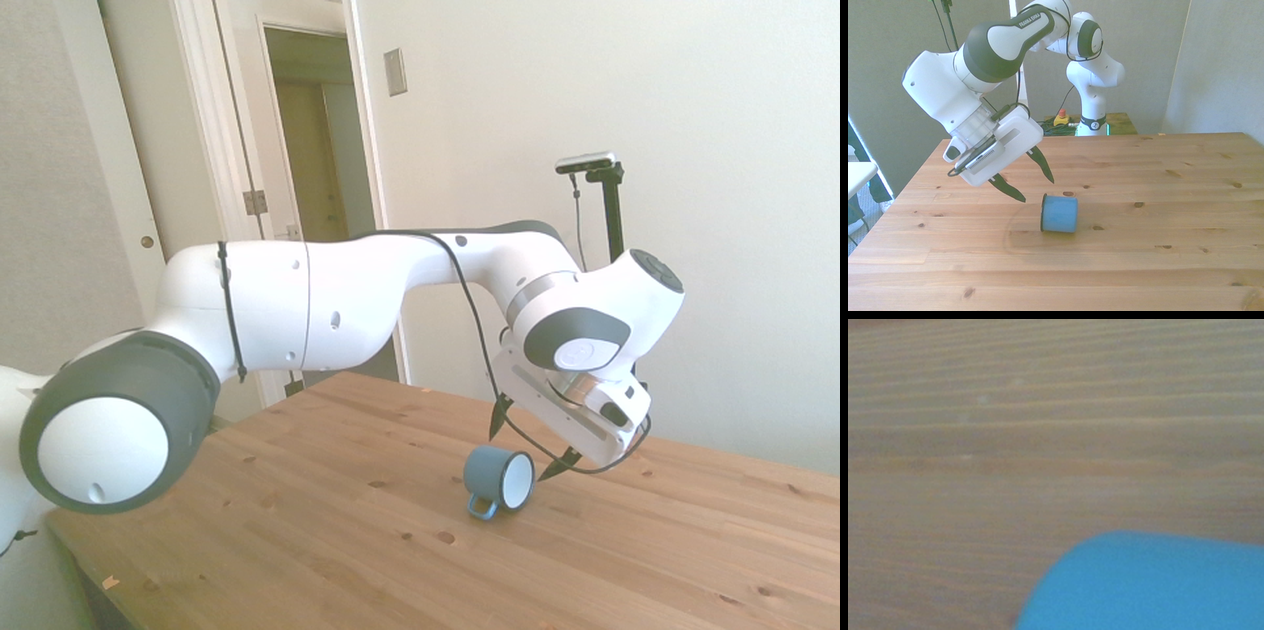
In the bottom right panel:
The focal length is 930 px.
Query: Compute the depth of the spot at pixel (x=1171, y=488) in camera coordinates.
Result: I'd say 0.277 m.
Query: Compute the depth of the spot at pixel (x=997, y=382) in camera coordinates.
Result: I'd say 0.324 m.
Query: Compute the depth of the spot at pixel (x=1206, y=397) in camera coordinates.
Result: I'd say 0.274 m.
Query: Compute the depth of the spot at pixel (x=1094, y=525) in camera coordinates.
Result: I'd say 0.292 m.
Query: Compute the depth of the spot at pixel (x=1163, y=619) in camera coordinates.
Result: I'd say 0.189 m.
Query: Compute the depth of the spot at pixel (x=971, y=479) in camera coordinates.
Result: I'd say 0.325 m.
